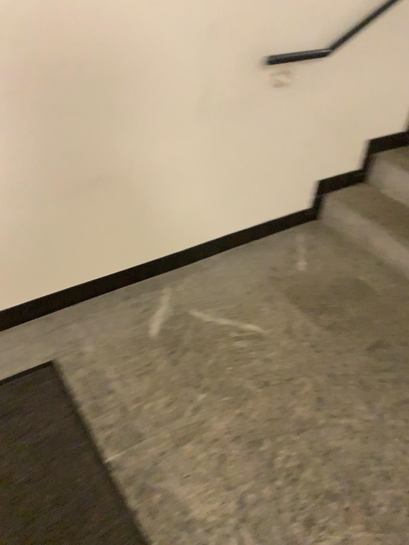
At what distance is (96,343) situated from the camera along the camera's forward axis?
172 cm

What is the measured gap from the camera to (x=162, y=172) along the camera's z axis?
175 cm

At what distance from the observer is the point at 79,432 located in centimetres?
142

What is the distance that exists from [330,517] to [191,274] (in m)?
1.12

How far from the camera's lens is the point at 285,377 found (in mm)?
1636

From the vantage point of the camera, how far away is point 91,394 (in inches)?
60.4

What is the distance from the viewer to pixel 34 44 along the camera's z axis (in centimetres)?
126

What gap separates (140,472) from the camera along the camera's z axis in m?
1.33

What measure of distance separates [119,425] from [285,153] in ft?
4.46

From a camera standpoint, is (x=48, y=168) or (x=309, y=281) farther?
(x=309, y=281)

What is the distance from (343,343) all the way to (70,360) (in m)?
1.05

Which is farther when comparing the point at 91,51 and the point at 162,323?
the point at 162,323

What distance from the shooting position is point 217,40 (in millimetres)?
1550

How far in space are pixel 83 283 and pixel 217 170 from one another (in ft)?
2.40

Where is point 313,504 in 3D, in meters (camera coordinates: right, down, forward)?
(0.31, 0.68, 1.28)

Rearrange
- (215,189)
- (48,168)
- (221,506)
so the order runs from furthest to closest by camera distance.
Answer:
(215,189)
(48,168)
(221,506)

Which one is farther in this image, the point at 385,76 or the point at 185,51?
the point at 385,76

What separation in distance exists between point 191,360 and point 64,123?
0.93 metres

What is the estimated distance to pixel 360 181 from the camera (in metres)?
2.46

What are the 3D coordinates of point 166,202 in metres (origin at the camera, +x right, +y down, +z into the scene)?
(-0.15, -0.26, 1.84)

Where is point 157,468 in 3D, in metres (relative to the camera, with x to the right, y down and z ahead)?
(-0.14, 0.61, 1.35)

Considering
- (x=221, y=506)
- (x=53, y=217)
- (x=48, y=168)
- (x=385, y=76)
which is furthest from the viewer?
(x=385, y=76)

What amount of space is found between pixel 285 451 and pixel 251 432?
12 cm
